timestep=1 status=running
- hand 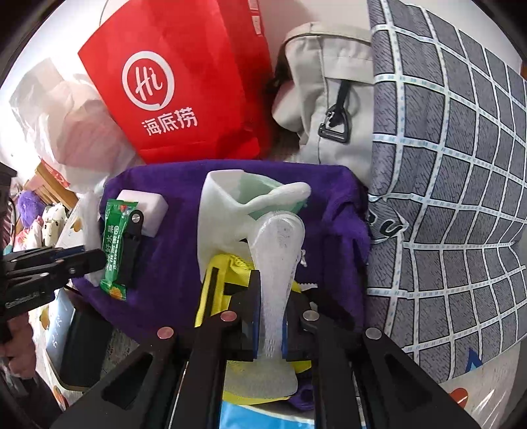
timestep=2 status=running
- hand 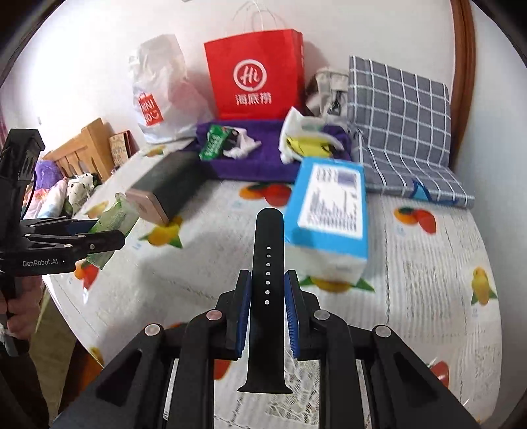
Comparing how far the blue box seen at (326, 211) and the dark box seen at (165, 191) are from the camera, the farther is the dark box.
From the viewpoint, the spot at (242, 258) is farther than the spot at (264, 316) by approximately 13.4 centimeters.
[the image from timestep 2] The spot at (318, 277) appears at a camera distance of 21.2 centimeters.
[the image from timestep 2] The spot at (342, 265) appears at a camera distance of 18.1 centimeters.
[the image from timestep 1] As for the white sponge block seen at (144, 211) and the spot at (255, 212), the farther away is the white sponge block seen at (144, 211).
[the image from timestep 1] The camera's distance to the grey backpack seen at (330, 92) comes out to 16.1 centimeters.
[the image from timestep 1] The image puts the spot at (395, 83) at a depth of 8.6 centimeters.
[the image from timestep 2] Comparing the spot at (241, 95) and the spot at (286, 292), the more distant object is the spot at (241, 95).
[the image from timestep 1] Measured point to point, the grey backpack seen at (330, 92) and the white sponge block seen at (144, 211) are 24.2 centimeters apart.
